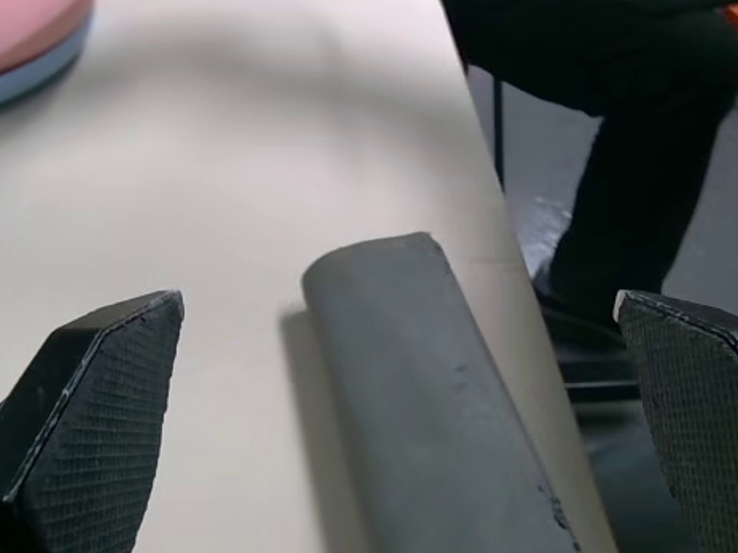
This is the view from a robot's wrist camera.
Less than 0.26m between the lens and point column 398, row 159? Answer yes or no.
No.
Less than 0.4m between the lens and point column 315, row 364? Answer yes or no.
Yes.
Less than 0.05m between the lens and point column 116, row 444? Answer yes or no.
No.
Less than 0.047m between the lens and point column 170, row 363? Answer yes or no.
No.
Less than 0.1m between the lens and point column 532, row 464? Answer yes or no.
No.
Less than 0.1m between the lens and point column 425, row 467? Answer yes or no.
No.
